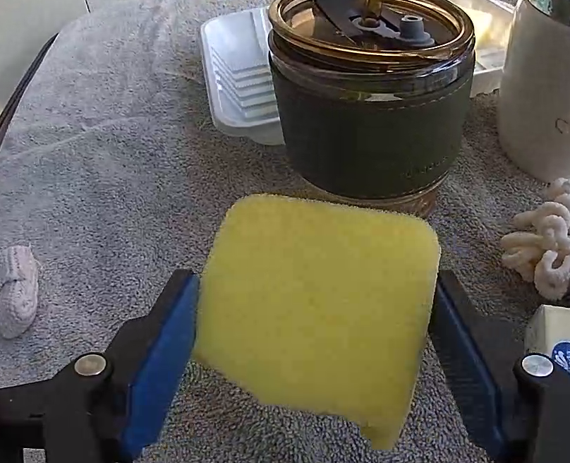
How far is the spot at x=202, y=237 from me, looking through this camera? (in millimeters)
Roughly 238 mm from the viewpoint.

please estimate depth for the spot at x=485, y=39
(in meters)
It's roughly 0.334 m from the lens.

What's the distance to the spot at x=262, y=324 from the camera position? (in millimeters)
Around 111 mm.

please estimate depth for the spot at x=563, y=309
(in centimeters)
Depth: 14.8 cm.

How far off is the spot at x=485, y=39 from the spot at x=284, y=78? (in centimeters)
The distance is about 27.3 cm.

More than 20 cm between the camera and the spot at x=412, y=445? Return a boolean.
false

